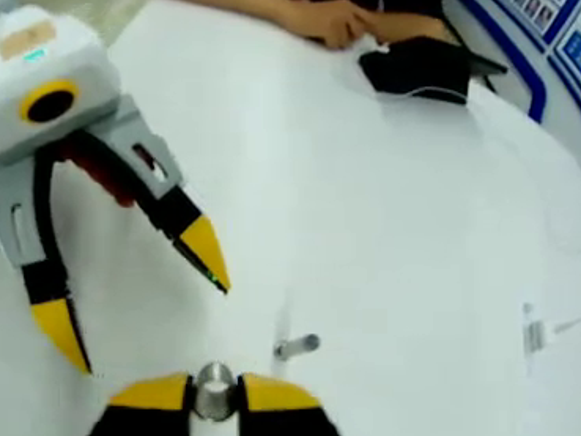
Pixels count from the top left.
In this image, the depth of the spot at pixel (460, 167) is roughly 0.423 m.
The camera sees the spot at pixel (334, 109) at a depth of 0.388 m.
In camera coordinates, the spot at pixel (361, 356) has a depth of 0.256 m.
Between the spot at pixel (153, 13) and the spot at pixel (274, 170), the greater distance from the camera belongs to the spot at pixel (153, 13).
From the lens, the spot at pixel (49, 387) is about 0.167 m away.
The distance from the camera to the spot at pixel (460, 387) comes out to 0.271 m.
